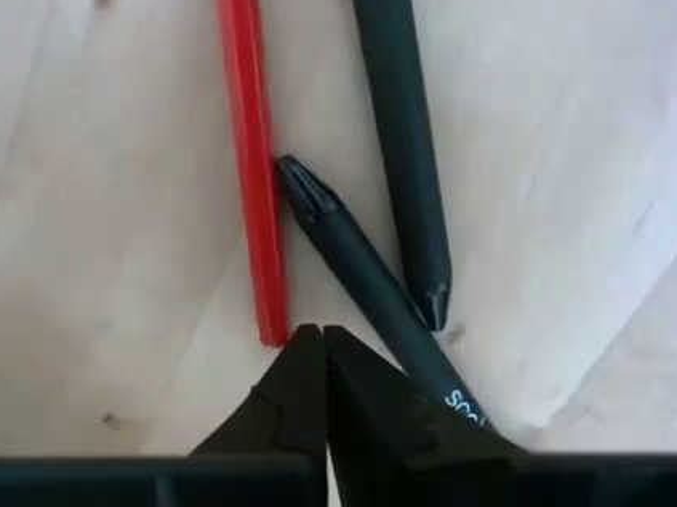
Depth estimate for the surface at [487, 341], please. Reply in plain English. Its depth is about 122 millimeters.
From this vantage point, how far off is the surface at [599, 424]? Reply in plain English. Roughly 137 millimeters.
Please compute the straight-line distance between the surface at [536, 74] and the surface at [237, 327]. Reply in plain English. Around 77 millimeters.
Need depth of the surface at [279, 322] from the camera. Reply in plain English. I'd estimate 107 millimeters.
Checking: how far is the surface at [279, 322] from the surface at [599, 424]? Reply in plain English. Close to 88 millimeters.
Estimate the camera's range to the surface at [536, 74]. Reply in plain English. Approximately 102 millimeters.
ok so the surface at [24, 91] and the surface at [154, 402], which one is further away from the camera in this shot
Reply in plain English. The surface at [154, 402] sits farther back.
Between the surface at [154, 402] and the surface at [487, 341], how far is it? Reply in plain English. Around 76 millimeters.
